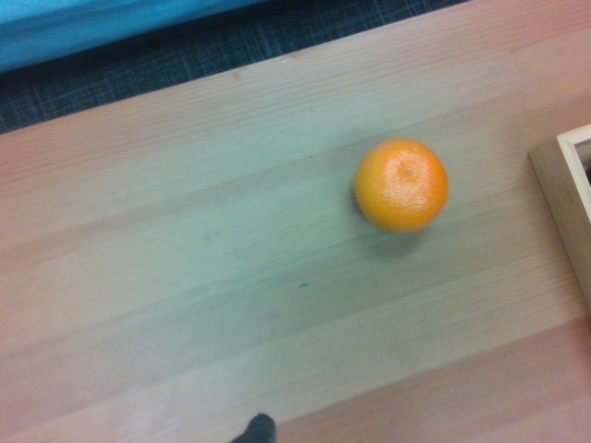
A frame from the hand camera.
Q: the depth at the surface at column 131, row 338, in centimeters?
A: 32.1 centimetres
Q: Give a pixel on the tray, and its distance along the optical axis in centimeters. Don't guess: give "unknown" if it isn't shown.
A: column 568, row 194, 31.7 centimetres
